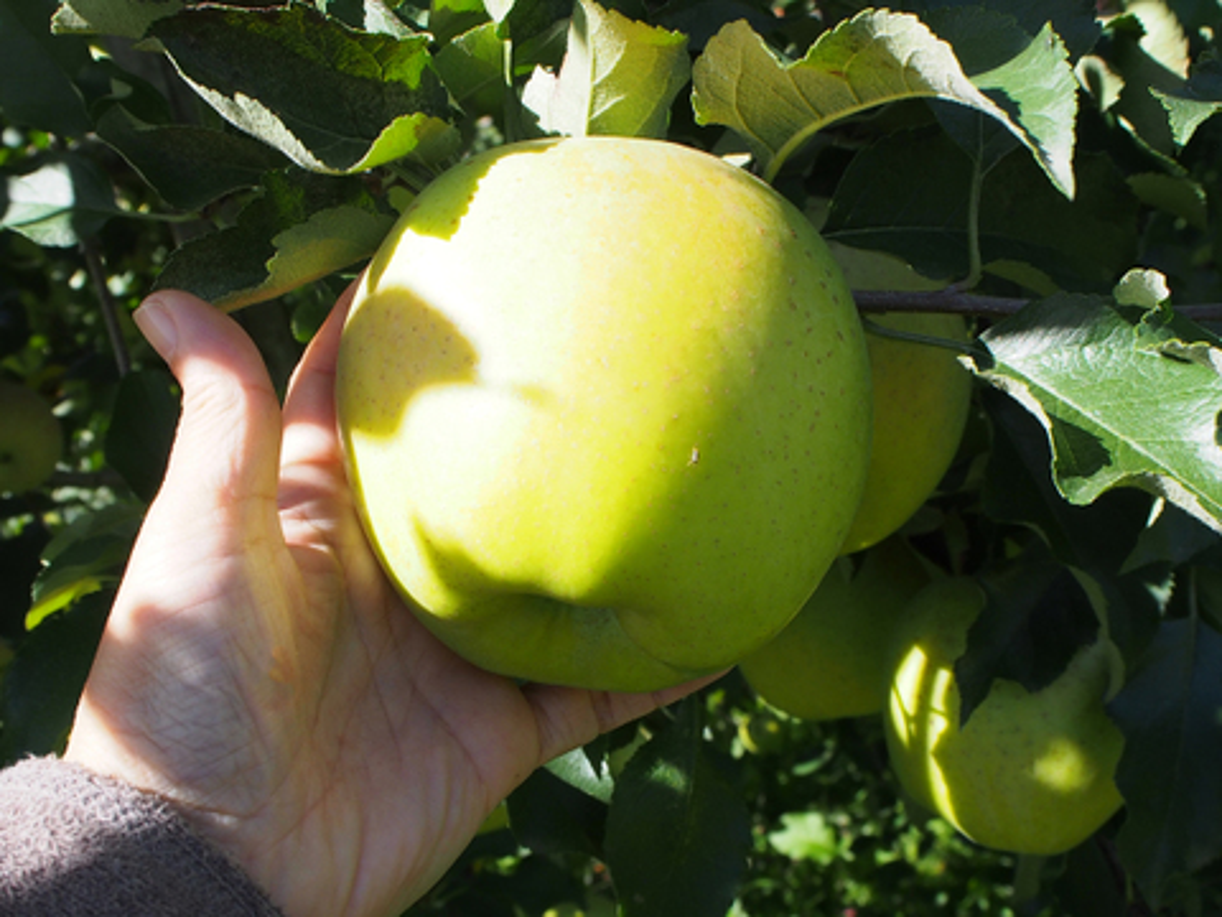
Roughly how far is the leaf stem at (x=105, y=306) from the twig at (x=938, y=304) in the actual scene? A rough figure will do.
25 cm.
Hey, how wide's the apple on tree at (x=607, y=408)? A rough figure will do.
10 cm.
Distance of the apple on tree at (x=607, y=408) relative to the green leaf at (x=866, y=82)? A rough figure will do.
8 cm.
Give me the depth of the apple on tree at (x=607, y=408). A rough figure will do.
28 cm.
